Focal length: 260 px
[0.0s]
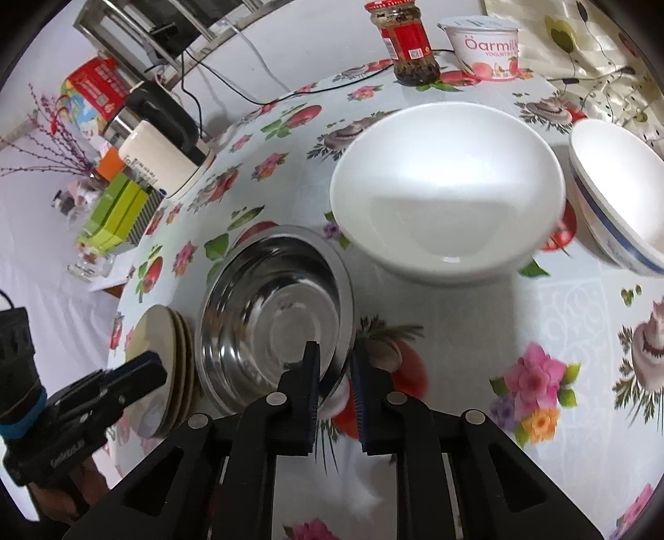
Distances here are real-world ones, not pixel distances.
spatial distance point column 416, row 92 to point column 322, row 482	409 millimeters
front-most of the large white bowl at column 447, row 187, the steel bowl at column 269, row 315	the large white bowl
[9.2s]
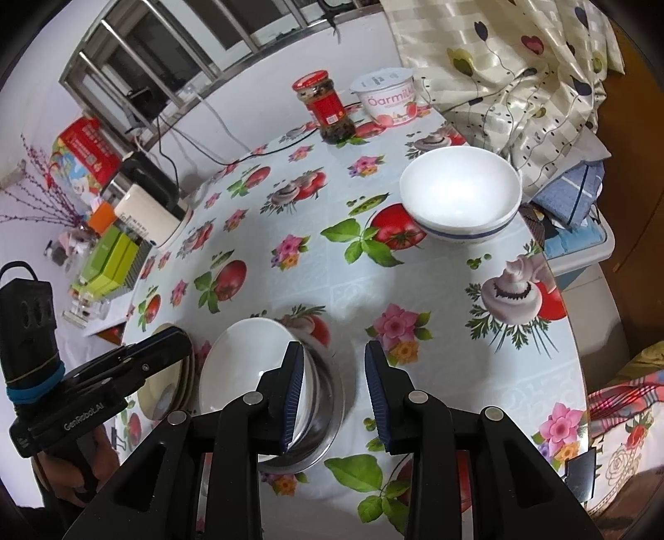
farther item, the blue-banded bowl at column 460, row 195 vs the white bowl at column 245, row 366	the blue-banded bowl
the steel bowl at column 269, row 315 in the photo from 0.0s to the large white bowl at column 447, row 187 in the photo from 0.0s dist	146 millimeters
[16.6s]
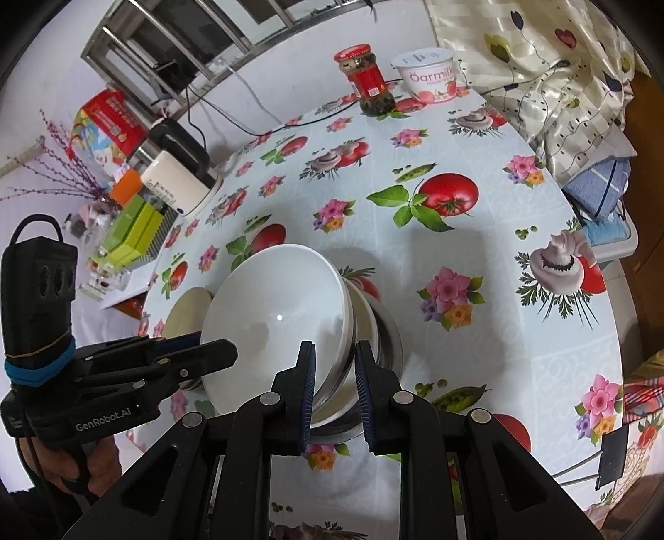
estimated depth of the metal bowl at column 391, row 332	174 millimeters
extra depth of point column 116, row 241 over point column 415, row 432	469 millimeters
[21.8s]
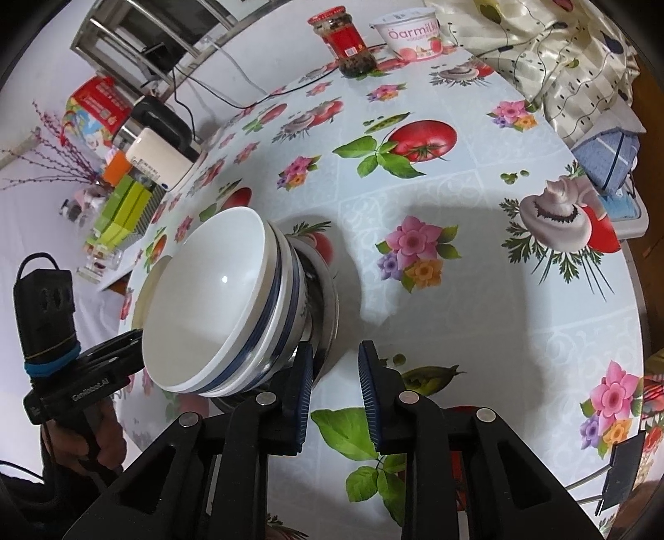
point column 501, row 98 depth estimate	170 millimeters
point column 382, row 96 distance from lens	264 millimeters
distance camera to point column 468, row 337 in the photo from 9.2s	184 millimeters
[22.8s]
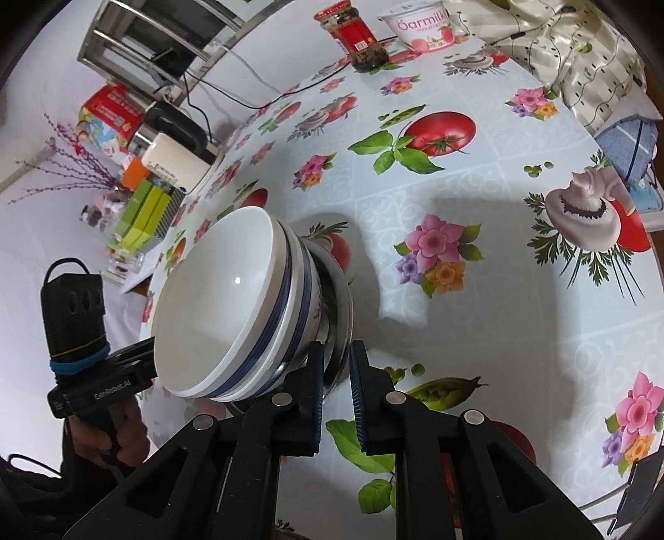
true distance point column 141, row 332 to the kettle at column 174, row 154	413 millimeters
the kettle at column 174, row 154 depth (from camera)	446 millimeters
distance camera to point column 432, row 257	151 millimeters
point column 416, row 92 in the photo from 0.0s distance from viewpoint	250 millimeters
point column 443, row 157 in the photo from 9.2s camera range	213 millimeters
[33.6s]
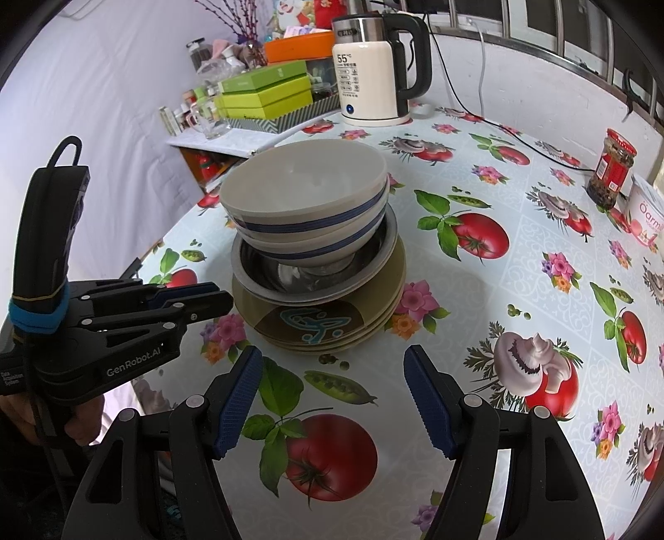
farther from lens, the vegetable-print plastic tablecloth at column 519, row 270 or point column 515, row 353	the vegetable-print plastic tablecloth at column 519, row 270
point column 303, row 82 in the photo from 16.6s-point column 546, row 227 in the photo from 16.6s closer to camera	point column 546, row 227 in the photo from 16.6s
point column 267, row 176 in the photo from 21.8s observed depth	302 millimeters
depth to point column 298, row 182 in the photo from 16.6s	386 millimeters
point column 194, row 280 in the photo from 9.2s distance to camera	401 millimeters
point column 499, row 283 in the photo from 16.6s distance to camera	183 millimeters
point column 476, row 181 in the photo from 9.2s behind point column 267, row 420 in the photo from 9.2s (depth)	136 millimeters
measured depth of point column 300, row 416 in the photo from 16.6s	72 millimeters
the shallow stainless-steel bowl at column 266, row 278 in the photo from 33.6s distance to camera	195 millimeters
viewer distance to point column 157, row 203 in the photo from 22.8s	606 millimeters
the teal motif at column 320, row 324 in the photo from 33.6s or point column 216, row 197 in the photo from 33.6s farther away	point column 216, row 197 in the photo from 33.6s
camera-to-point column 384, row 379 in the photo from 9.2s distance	91 millimeters
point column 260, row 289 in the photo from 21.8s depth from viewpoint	98 millimeters
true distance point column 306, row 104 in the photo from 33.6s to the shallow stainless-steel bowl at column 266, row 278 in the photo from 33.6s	540 millimeters
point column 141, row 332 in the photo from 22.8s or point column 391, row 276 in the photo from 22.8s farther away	point column 141, row 332 in the photo from 22.8s
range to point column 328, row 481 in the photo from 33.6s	139 millimeters
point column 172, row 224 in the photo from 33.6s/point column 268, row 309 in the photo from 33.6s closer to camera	point column 268, row 309 in the photo from 33.6s
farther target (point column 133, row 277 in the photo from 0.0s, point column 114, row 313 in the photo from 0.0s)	point column 114, row 313 in the photo from 0.0s
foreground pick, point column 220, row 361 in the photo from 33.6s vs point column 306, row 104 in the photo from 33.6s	point column 220, row 361 in the photo from 33.6s
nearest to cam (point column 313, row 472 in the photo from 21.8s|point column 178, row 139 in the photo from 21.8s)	point column 313, row 472 in the photo from 21.8s
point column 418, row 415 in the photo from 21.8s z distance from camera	68 millimeters
